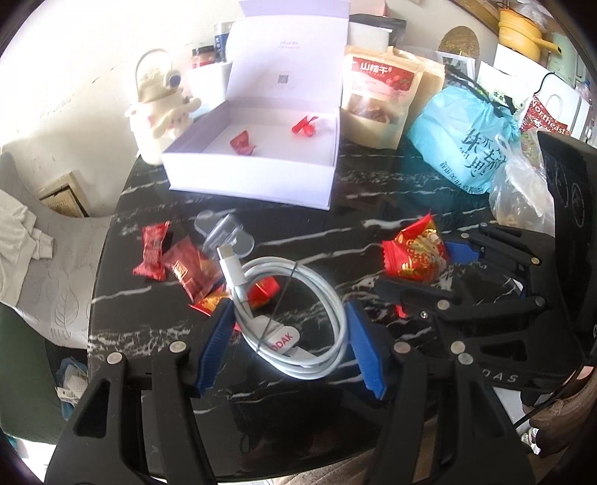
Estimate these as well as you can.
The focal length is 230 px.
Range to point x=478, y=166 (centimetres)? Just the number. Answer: 25.5
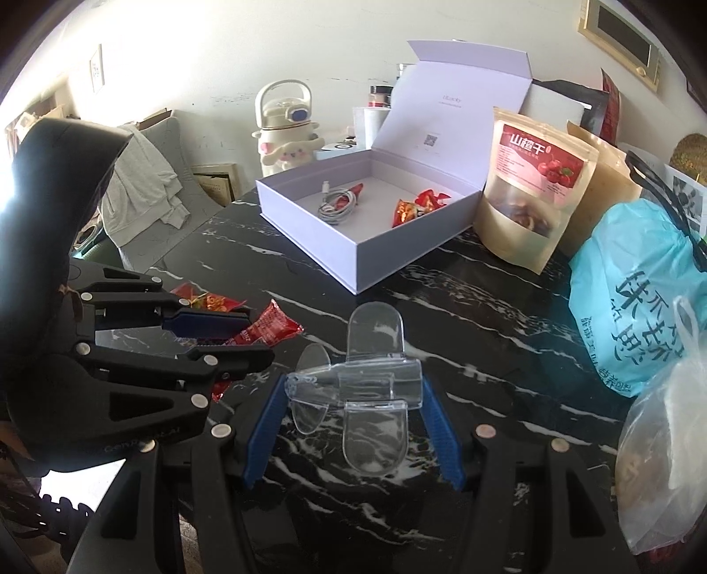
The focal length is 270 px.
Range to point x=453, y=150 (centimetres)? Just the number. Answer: 31.9
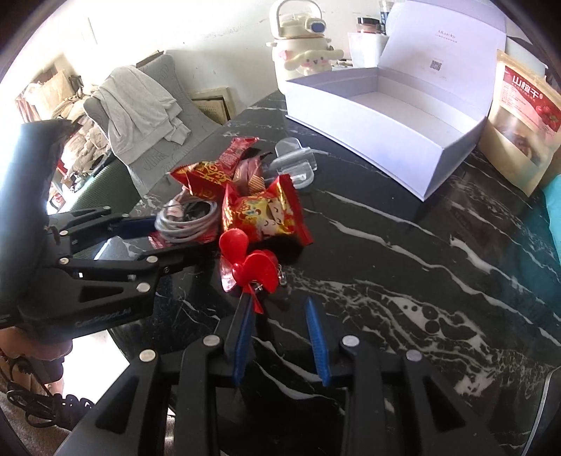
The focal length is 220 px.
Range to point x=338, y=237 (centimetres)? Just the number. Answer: 15.3
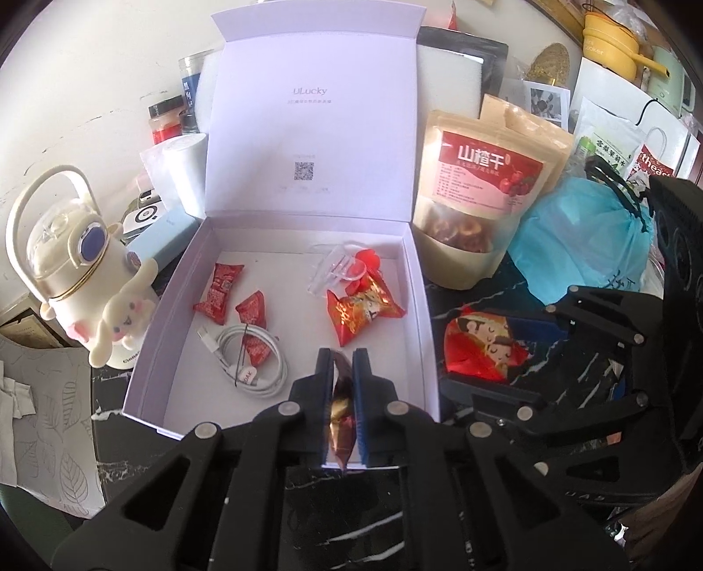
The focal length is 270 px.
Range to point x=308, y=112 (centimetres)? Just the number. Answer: 22.5
